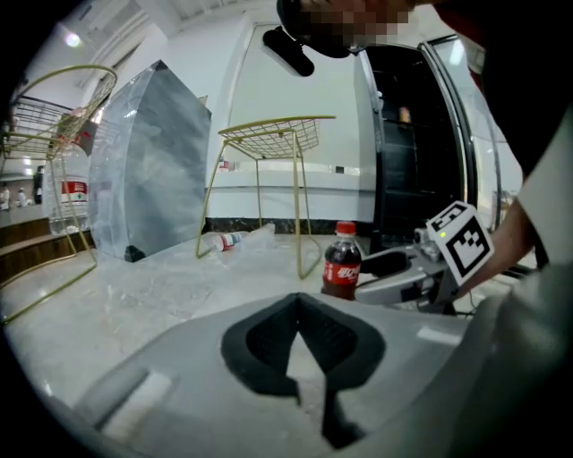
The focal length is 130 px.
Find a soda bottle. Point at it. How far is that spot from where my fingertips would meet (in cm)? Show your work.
Where the fingertips would meet: at (302, 288), depth ≈ 11.0 cm
Soda bottle: at (343, 257), depth ≈ 18.9 cm
Forward = object depth - fingertip depth = 18.9 - 11.0 = 7.9 cm
Right of the fingertips ≈ 6.6 cm
Down from the fingertips ≈ -0.8 cm
Total distance = √(forward² + right² + down²) = √(7.9² + 6.6² + (-0.8)²) = 10.3 cm
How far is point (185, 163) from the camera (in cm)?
52.7
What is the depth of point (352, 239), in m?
0.20
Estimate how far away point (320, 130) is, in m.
0.92
